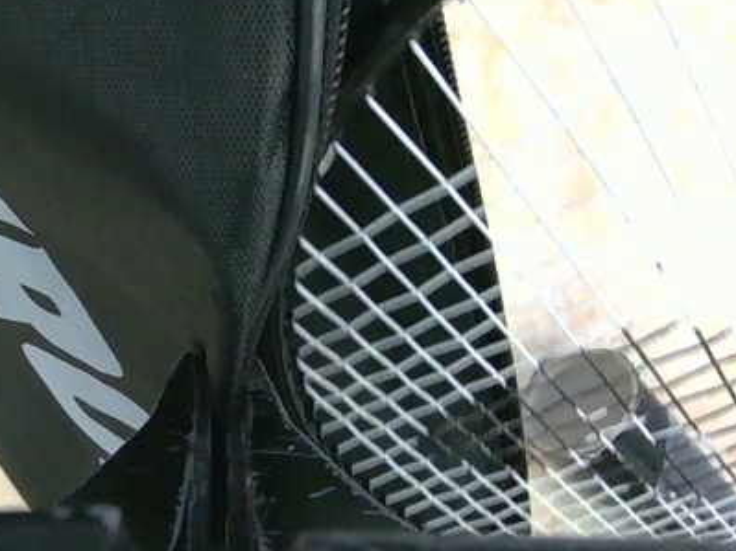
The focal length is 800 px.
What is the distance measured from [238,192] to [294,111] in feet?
0.045

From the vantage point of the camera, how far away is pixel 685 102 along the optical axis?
58.3 cm

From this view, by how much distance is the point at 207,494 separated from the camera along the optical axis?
0.286 ft

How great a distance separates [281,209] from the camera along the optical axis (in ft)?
0.321

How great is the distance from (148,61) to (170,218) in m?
0.023

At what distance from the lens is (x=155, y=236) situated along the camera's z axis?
0.379ft

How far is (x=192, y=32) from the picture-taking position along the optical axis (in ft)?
0.305

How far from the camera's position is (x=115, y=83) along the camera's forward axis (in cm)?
10.2

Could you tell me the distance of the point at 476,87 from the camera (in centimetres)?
45.4

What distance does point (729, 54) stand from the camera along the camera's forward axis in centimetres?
62.3

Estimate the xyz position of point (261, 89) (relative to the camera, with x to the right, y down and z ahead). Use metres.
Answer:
(-0.013, -0.022, 0.092)

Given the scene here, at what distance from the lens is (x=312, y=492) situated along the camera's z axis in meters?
0.085

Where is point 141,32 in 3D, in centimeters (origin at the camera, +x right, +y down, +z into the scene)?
(-2.8, -3.1, 9.6)

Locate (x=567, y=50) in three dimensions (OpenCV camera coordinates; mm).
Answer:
(117, -136, 508)
